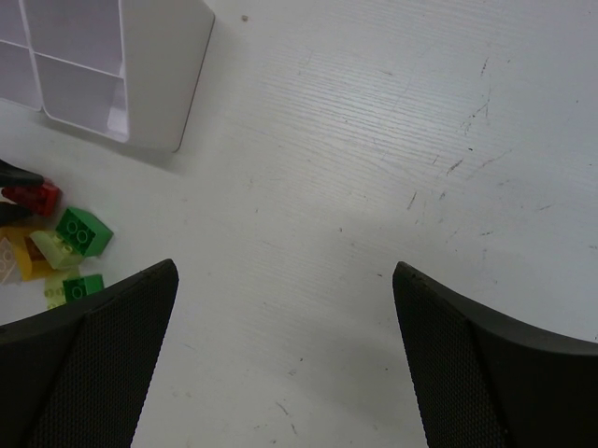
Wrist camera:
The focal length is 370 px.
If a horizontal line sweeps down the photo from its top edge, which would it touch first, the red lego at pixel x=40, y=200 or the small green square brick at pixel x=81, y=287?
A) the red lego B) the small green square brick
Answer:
A) the red lego
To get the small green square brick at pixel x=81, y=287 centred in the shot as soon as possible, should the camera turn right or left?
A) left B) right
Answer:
A) left
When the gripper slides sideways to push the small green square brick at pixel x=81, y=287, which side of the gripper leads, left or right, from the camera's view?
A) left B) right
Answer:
A) left
